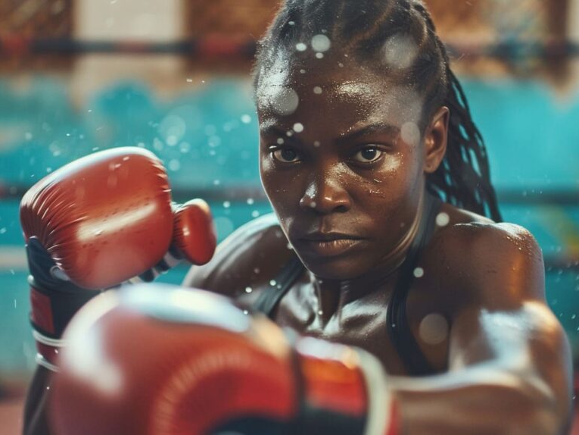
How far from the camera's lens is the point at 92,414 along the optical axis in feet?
1.67

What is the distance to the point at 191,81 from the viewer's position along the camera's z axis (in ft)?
9.74

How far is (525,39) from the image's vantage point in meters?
2.82

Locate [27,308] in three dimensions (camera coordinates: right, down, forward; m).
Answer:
(-0.94, 0.33, 2.90)

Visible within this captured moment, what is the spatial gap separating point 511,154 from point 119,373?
2.68 meters

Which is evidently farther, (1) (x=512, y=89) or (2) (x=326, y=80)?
(1) (x=512, y=89)

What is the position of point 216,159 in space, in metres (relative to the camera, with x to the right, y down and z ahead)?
(-0.28, -0.22, 3.03)

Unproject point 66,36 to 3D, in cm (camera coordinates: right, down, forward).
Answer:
(-78, -63, 283)

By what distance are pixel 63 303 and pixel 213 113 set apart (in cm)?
208

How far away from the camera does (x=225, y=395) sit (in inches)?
19.8

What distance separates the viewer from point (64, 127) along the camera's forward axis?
2.98 metres

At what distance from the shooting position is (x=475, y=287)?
797 mm

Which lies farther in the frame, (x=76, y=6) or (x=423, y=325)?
(x=76, y=6)

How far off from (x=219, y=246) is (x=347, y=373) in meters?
0.75

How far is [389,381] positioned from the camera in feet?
1.84

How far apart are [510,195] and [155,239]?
61.3 inches

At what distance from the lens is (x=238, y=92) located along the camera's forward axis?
2980 millimetres

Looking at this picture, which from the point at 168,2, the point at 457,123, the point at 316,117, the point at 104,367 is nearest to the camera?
the point at 104,367

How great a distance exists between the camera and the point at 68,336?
58cm

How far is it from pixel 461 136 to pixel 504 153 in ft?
6.27

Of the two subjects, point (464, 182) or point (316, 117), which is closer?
point (316, 117)

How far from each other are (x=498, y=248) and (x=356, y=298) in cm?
22

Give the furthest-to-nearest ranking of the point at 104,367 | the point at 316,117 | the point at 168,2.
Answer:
the point at 168,2 → the point at 316,117 → the point at 104,367
